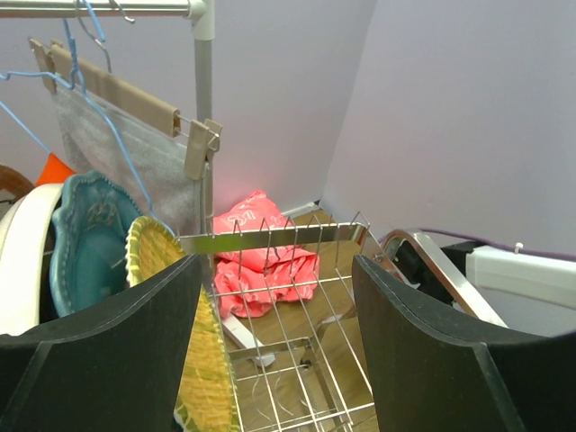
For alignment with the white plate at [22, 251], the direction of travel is left.
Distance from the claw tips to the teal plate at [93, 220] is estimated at 0.143 meters.
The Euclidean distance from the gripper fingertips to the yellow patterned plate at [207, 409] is 0.163 meters.
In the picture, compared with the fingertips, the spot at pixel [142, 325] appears lower.
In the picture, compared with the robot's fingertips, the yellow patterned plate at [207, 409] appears lower.
